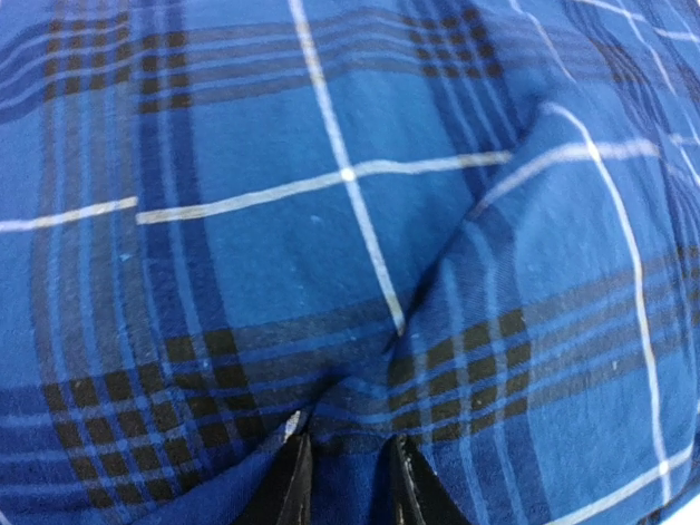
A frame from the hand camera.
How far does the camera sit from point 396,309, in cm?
Around 10.2 cm.
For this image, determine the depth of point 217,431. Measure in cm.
Maybe 8.7 cm.
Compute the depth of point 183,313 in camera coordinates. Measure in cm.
9.3 cm from the camera.
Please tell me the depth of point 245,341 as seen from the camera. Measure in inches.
Estimated at 3.7 in.
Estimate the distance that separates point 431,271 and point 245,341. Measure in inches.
About 2.2 in, straight-line.
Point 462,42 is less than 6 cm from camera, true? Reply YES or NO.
NO
